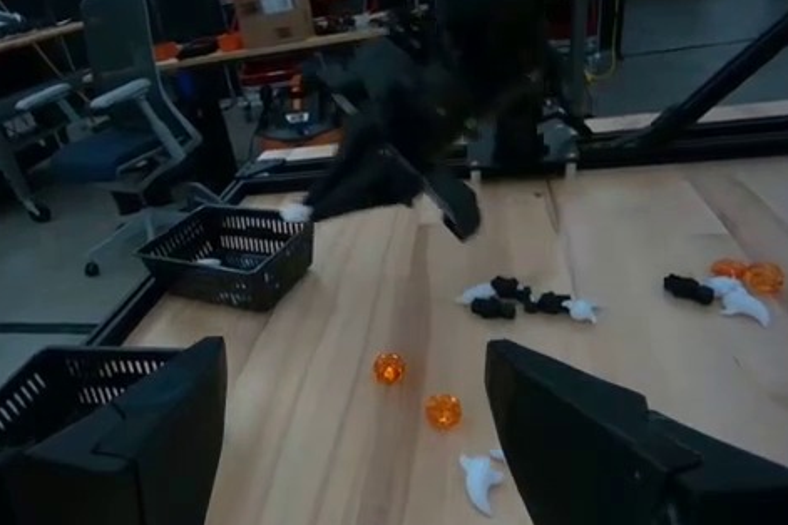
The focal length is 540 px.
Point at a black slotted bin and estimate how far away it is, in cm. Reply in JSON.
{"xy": [268, 271], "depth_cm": 47.2}
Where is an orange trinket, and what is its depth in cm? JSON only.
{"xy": [442, 403], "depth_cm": 35.0}
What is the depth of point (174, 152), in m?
2.348
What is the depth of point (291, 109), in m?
2.545
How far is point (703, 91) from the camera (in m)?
0.571
